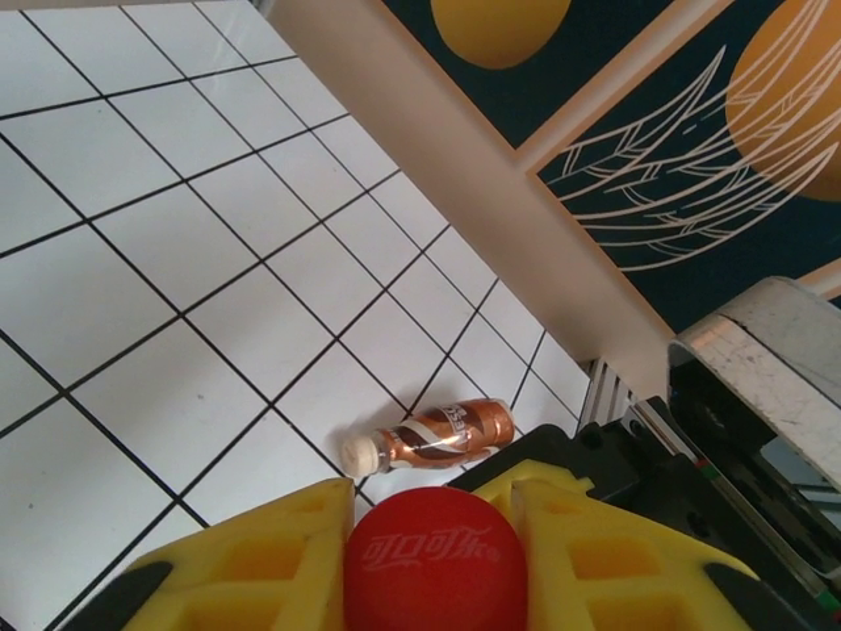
Q: is the cap at 360,454 thinner than 60 millimeters across
(Y/N)
A: Y
Q: What distance is there between the cap at 360,454 and the brown-label bottle at 454,434, in millimeters?
A: 88 millimeters
Q: What's the brown-label bottle's width, in millimeters?
A: 46 millimeters
